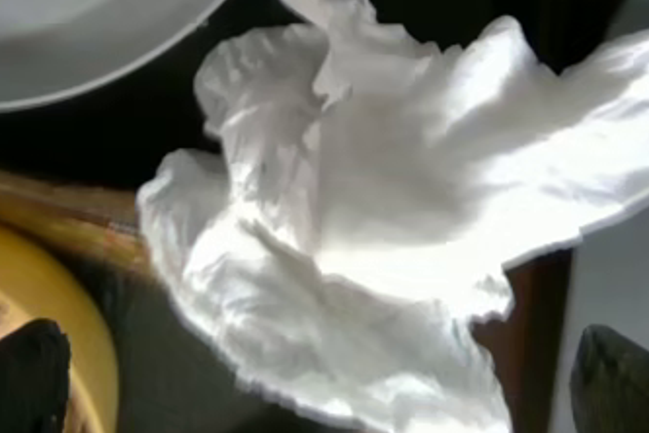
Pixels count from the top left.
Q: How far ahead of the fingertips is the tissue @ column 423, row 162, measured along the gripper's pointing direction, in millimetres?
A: Approx. 37 millimetres.
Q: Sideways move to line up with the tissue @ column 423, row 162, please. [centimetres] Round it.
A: 2 centimetres to the right, more or less.
